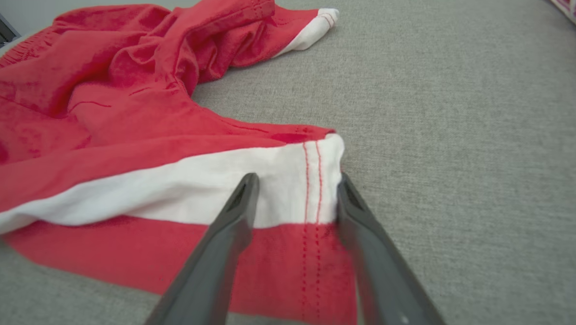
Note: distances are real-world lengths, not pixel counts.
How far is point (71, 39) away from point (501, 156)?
0.28m

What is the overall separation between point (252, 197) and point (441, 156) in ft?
0.32

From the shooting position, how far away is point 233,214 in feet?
0.28

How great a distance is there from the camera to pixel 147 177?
116 millimetres

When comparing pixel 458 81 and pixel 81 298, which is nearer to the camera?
pixel 81 298

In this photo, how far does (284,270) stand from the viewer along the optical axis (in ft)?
0.31

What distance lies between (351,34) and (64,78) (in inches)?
8.72

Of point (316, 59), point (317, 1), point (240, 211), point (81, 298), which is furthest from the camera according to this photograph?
point (317, 1)

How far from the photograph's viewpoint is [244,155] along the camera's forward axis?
0.376 feet

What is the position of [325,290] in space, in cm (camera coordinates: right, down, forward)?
(1.5, 4.9, 9.1)

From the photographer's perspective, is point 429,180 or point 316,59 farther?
point 316,59

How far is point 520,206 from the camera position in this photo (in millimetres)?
101

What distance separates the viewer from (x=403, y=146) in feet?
0.41

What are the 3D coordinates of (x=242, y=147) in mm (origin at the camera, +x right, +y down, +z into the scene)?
(-22, -8, 119)

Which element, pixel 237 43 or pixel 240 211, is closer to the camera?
pixel 240 211

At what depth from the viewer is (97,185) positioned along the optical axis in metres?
0.12

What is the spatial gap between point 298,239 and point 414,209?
2.17 inches

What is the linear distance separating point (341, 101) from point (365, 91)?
1.7 cm

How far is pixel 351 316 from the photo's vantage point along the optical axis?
0.09 m

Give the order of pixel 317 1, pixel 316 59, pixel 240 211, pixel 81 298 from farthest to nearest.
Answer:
pixel 317 1
pixel 316 59
pixel 81 298
pixel 240 211

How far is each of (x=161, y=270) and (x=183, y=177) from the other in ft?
0.14

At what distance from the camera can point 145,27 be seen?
0.630 feet

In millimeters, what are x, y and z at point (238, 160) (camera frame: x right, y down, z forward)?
(-23, -1, 114)
